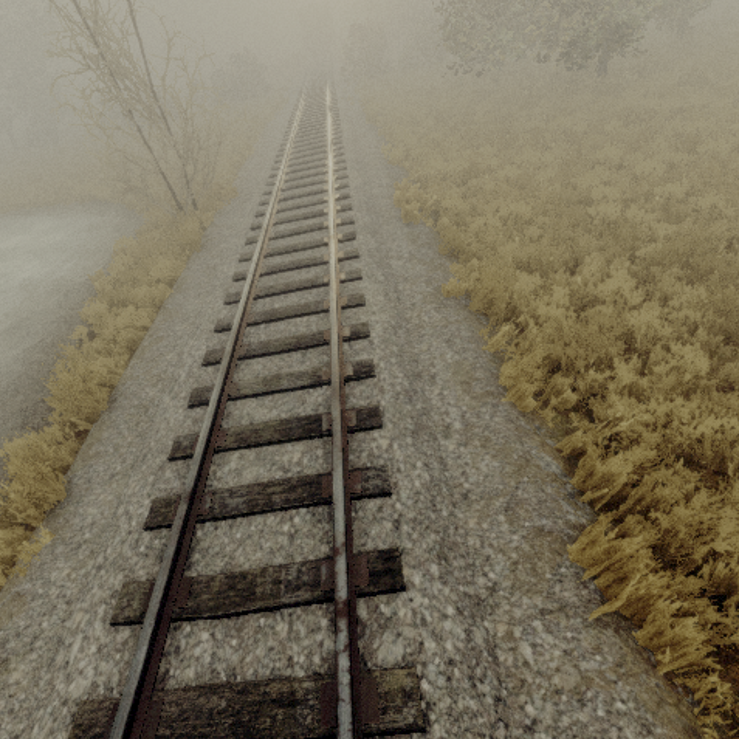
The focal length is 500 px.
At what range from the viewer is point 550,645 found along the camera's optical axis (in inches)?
138

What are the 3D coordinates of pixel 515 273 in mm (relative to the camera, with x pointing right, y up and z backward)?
(2432, 1584, -8785)

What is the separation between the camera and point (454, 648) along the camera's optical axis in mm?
3447

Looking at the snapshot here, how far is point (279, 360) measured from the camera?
7008mm

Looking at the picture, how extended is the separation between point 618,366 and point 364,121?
19.6 metres

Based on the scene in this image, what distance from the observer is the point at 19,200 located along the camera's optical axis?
24.1m

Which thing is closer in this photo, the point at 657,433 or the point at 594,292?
the point at 657,433

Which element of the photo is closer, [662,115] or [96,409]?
[96,409]

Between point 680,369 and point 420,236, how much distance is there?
5751 mm

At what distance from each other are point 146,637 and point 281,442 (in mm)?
2419

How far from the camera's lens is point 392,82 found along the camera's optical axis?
32859 mm

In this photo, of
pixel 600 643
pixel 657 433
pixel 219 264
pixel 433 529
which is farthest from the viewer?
pixel 219 264

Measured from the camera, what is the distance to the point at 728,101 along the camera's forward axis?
15.6 metres

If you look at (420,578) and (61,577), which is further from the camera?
(61,577)

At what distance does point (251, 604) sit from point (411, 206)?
30.2 ft

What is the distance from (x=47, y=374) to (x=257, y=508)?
23.4 ft

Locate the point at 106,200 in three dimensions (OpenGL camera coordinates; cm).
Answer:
(-1156, 729, -2157)

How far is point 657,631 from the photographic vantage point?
3.53 meters

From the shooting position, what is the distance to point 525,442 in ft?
17.3

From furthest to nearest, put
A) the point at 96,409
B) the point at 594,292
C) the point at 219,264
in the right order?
the point at 219,264, the point at 594,292, the point at 96,409

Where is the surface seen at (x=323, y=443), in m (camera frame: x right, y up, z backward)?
(-0.53, -0.84, -5.41)
